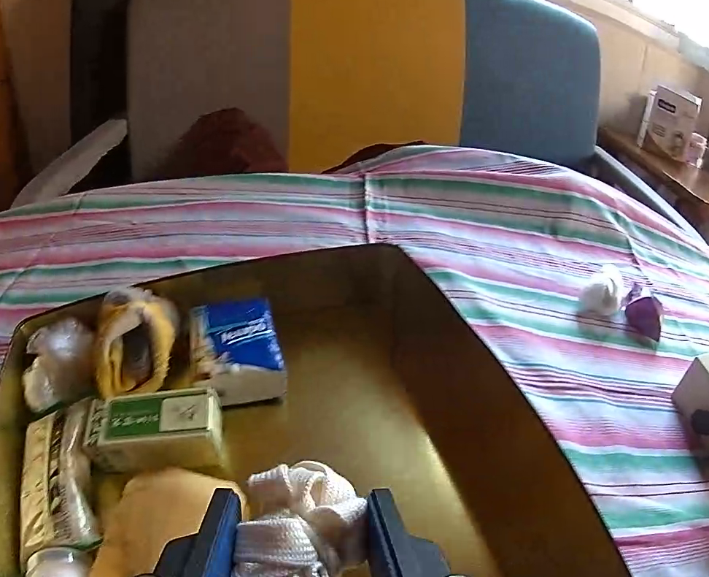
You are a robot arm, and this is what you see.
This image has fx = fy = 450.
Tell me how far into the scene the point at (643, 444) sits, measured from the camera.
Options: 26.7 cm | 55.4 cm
26.7 cm
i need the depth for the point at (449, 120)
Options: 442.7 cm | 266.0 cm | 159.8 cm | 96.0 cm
96.0 cm
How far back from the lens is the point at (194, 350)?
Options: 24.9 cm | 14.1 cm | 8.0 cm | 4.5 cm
24.9 cm
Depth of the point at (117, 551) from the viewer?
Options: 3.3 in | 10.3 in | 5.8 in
5.8 in
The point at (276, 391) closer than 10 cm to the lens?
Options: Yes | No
No
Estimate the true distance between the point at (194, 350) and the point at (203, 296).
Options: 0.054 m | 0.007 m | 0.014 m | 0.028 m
0.054 m
